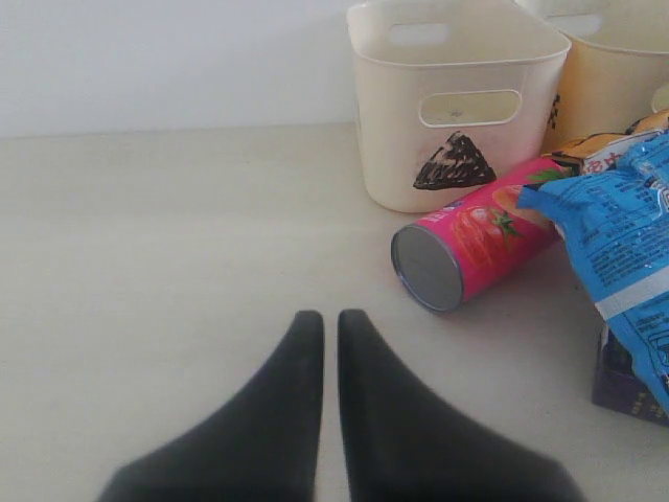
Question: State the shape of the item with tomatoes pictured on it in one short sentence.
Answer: It is a cylinder lying on its side.

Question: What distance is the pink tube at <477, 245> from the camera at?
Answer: 34.8 cm

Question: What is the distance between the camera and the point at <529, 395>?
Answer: 32.6 cm

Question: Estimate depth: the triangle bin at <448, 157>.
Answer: 44.5 cm

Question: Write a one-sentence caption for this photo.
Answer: A robot gripper faces a pale tabletop with bins, a can and packaged goods gathered on the right.

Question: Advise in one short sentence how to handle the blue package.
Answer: Grip the crinkly blue package gently so that its thin wrapping doesn't tear.

